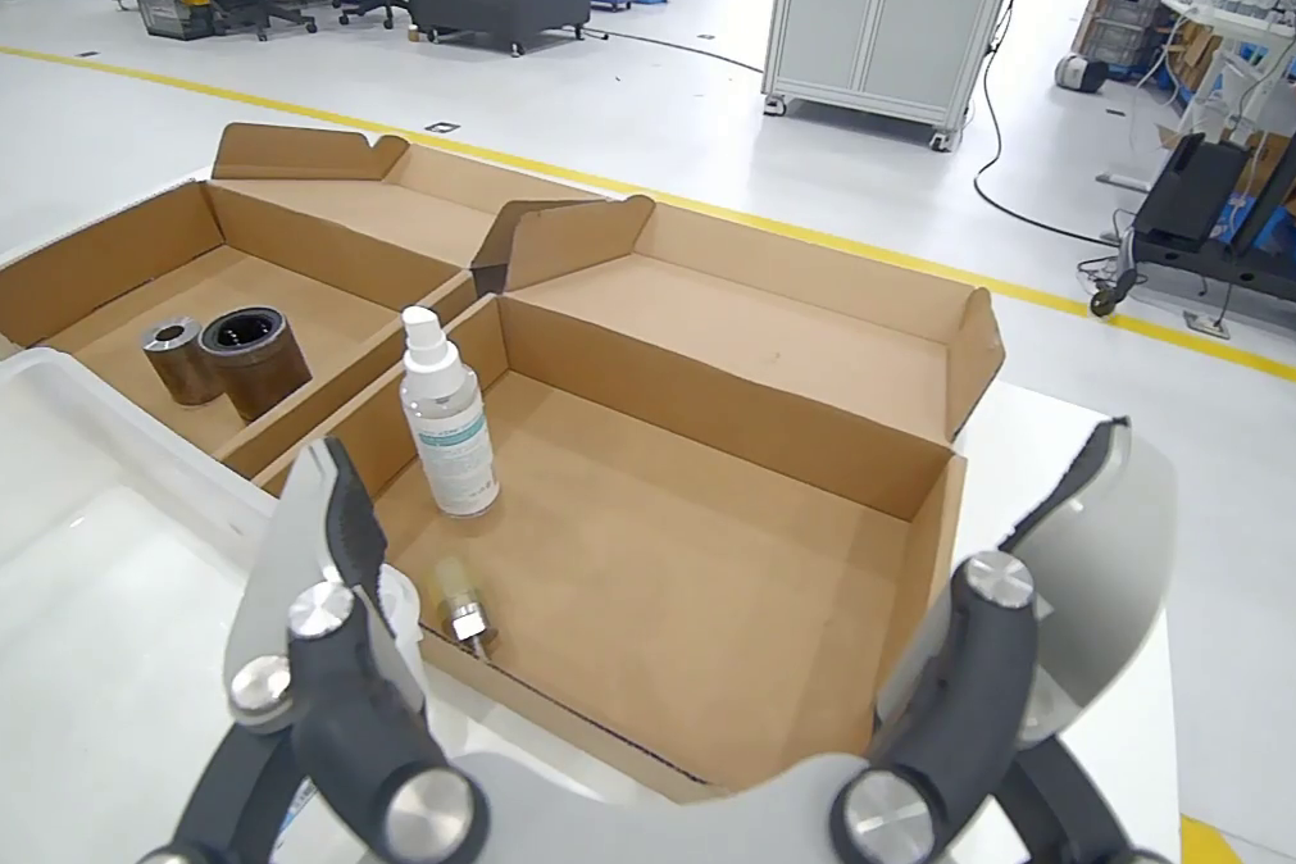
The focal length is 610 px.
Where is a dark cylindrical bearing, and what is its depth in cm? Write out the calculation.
Position in the image: (254, 350)
Opposite edges: (219, 377), (294, 336)
Apparent size = sqrt((294 - 219)^2 + (377 - 336)^2) = 85 px
Physical size ≈ 5.1 cm
Distance = focal length * physical size / apparent size = 610 * 5.1 / 85 = 36.6 cm
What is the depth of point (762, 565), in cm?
36.3
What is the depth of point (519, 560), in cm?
35.4
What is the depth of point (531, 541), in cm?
36.4
